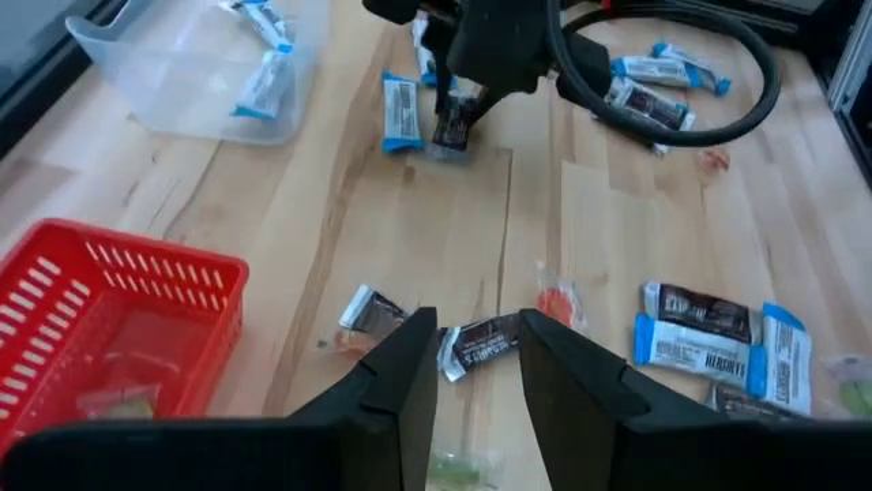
Are the gripper fingertips closer than 20 cm to the red basket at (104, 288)?
No

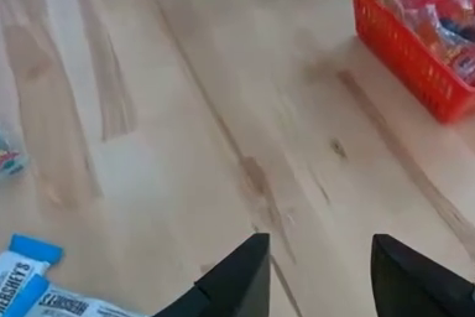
Are the gripper fingertips closer than 50 cm to the packet at (31, 254)?
Yes

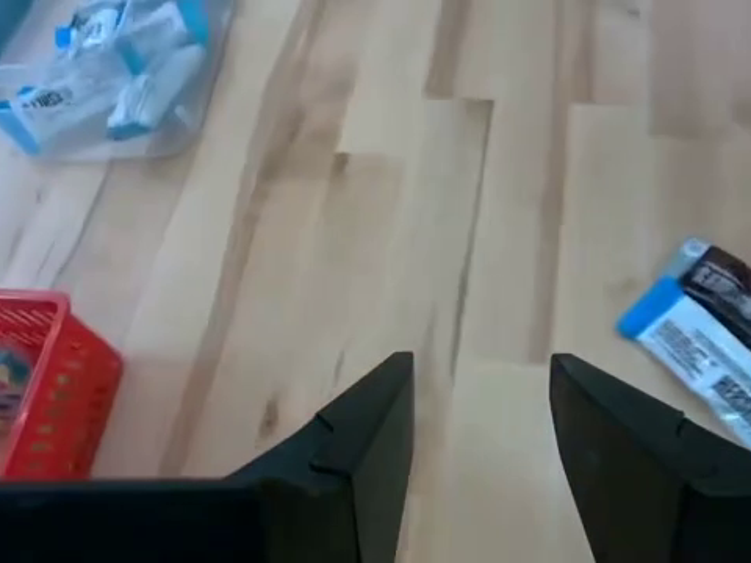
Are the gripper fingertips closer than 30 cm to the blue gummy at (664, 294)?
Yes

